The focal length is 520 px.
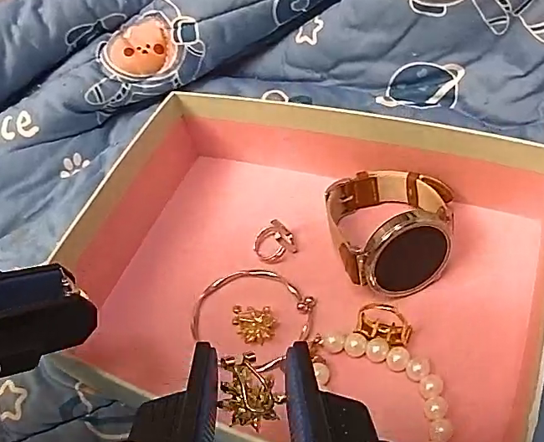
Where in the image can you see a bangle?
(239, 290)

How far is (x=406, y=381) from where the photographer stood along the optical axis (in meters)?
0.196

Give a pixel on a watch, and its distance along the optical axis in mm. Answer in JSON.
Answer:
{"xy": [396, 230], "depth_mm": 196}

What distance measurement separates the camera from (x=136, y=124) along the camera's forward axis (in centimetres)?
32.0

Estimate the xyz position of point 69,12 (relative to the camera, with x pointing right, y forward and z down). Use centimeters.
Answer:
(-13.2, 30.1, -13.8)

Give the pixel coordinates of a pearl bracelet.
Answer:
(422, 382)

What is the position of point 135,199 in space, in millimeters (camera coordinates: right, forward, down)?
(-69, 254, -11)

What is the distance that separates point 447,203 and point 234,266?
106 millimetres

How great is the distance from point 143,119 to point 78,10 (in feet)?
0.288

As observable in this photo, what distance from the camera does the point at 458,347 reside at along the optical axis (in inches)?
7.87

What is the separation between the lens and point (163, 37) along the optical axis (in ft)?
1.009

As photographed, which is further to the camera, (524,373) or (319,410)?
(524,373)

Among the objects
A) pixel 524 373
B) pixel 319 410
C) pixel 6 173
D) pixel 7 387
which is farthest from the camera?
pixel 6 173

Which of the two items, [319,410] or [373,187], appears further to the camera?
[373,187]

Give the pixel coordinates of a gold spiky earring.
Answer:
(251, 390)

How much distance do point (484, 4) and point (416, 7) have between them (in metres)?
0.039

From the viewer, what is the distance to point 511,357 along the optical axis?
19.2 cm

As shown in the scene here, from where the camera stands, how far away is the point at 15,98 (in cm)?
32.0

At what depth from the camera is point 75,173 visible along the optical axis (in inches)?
11.92

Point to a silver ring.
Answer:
[273, 241]

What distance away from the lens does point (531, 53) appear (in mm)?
247

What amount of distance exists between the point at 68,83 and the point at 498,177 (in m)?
0.257
